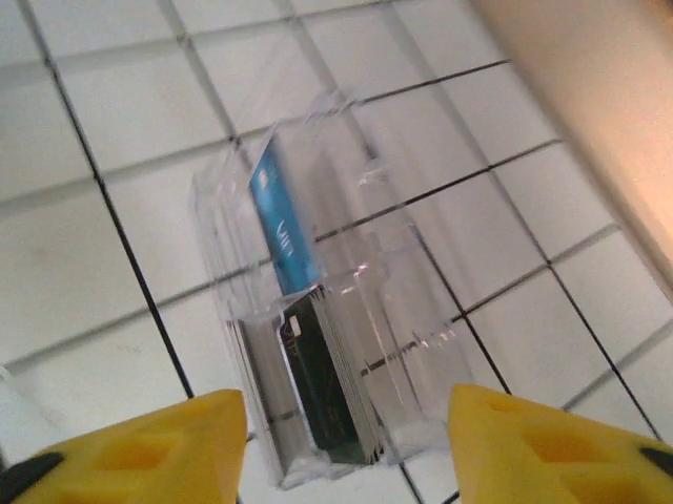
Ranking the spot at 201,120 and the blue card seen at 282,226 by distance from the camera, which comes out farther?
Comparing how far the spot at 201,120 and the blue card seen at 282,226 are from the camera, the farther is the spot at 201,120.
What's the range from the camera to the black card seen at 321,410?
In this image, the depth of the black card seen at 321,410 is roughly 8.5 inches.
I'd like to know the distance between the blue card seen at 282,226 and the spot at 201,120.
Going straight from the blue card seen at 282,226 to the spot at 201,120 covers 5.2 inches.
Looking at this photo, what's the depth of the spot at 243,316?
The depth of the spot at 243,316 is 10.9 inches.
